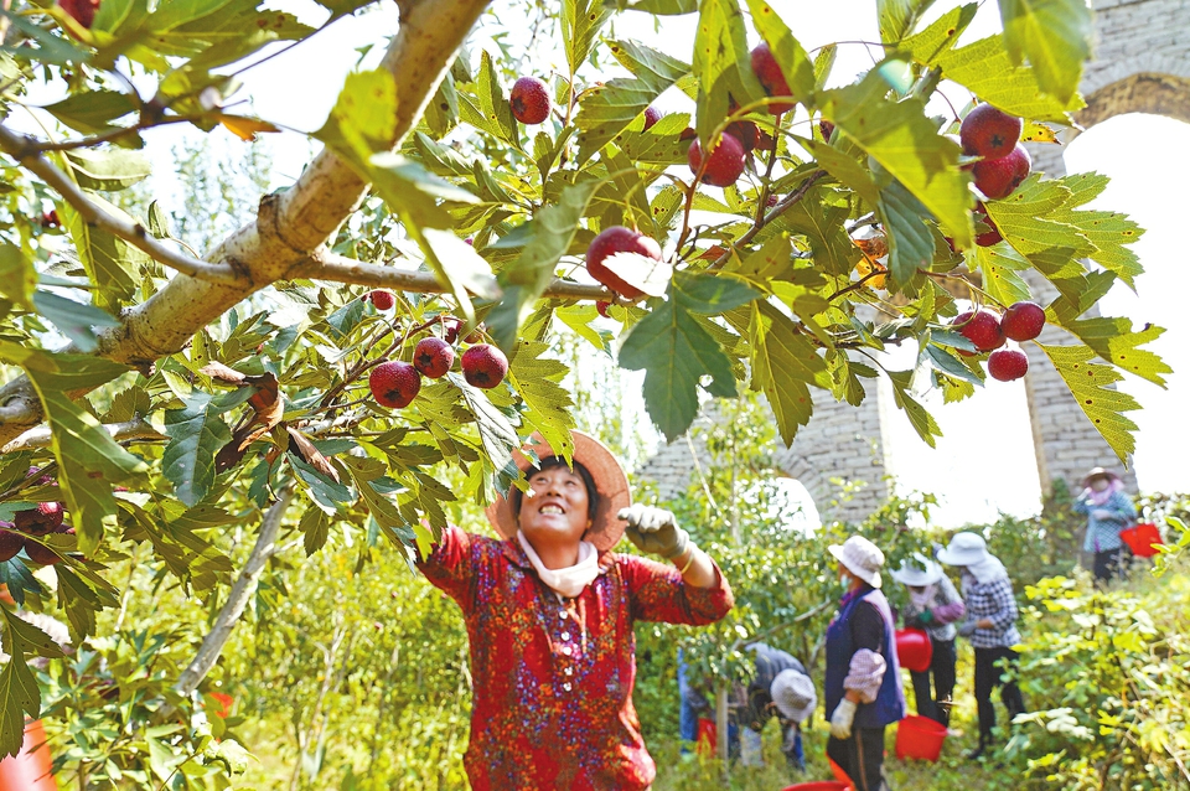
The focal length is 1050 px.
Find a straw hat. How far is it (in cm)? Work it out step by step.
Position in the image: (603, 486)
Edges: (497, 497), (630, 490)
Apparent span = sqrt((630 - 497)**2 + (497 - 490)**2) = 133 px
True span ~ 33.0 cm
Depth = focal length * true span / apparent span = 1050 * 33.0 / 133 = 260.5 cm
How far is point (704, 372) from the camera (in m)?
0.84
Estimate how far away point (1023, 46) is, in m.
0.74
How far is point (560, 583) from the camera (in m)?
2.26
